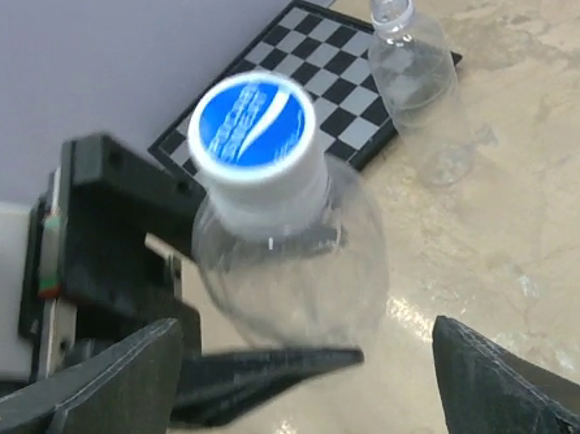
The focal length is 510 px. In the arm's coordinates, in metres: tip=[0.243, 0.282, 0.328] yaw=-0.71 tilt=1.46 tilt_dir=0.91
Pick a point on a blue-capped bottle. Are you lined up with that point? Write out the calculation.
Blue-capped bottle: at (289, 241)
Where the gripper would land if lowered straight down: (304, 329)
Error right in the picture ≈ 0.011 m, ignoring height (the point only appears left of the landing spot because of the viewpoint)
Error up in the picture ≈ 0.008 m
Picture right, in the arm's axes = (cos(yaw), sin(yaw)) = (cos(-0.71), sin(-0.71)) = (0.758, -0.652)
Picture up, in the arm's axes = (-sin(yaw), cos(yaw)) = (0.652, 0.758)
Move = error right × picture right + error up × picture up = 0.011 × (0.758, -0.652) + 0.008 × (0.652, 0.758) = (0.014, -0.001) m
Goal = tip + move = (0.243, 0.282) + (0.014, -0.001) = (0.257, 0.281) m
Distance to move = √(0.014² + (-0.001)²) = 0.014 m
Lined up (within 0.02 m)? 0.014 < 0.02, so yes
